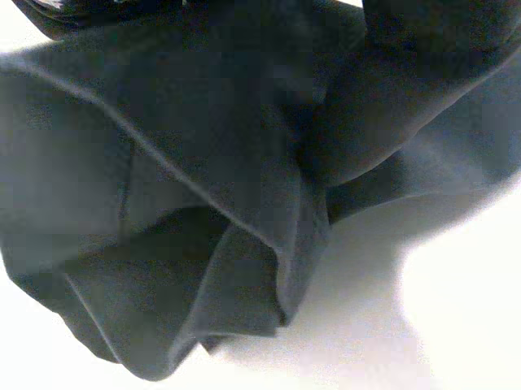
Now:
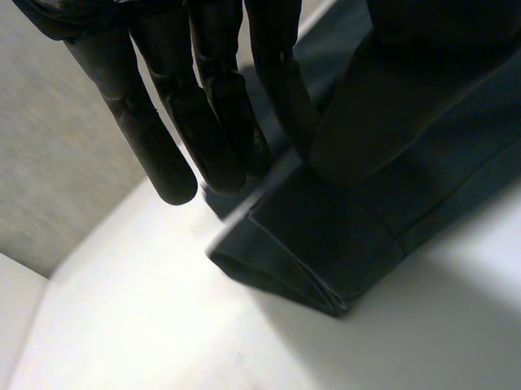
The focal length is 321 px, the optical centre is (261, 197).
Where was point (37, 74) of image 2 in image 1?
out of view
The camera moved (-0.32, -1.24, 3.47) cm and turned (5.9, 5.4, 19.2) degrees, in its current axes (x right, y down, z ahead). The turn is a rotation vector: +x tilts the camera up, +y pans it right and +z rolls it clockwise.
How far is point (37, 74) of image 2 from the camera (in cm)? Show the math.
Match in image 1: out of view, so can't triangulate
Depth by eye ≈ 55.5 cm
